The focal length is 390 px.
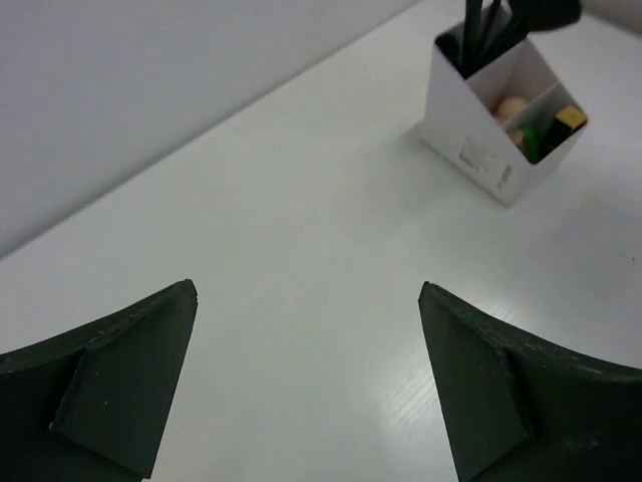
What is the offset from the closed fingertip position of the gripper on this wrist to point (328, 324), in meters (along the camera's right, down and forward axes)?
(0.010, 0.064, 0.243)

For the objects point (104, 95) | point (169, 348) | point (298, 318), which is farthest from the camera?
point (104, 95)

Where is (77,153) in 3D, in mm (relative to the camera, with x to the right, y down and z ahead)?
(-284, -102, 448)

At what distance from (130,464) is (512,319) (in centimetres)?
36.1

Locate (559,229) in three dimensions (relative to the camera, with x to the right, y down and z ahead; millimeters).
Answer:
(251, -13, 418)

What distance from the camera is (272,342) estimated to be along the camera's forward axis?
389 mm

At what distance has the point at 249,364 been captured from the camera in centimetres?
38.1

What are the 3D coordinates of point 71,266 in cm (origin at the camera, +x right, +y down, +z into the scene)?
(-29.3, 2.9, 45.1)

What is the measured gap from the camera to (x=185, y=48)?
0.446m

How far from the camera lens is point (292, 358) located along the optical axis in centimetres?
37.9

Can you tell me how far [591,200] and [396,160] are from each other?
220mm

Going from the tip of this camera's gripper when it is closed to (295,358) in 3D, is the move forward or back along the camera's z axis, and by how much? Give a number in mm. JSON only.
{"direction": "forward", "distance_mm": 230}

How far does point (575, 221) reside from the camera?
42.1cm

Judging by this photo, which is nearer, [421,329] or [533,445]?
[533,445]

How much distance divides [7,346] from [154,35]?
1.195ft

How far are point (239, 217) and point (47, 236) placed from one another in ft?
0.780

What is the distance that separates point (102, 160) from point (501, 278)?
1.556ft

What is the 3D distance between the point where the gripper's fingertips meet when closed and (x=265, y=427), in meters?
0.256

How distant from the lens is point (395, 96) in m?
0.534

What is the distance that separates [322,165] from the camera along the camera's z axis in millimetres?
489

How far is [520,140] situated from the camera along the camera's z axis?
0.384 meters

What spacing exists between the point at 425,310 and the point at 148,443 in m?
0.098

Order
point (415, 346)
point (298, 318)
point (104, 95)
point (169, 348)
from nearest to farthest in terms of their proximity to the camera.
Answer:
1. point (169, 348)
2. point (415, 346)
3. point (298, 318)
4. point (104, 95)

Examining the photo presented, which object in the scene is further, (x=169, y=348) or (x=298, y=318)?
(x=298, y=318)

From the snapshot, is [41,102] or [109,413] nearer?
[109,413]

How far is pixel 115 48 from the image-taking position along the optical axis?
0.401 meters

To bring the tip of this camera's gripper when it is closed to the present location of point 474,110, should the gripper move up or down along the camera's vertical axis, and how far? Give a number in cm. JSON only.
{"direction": "up", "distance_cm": 14.8}
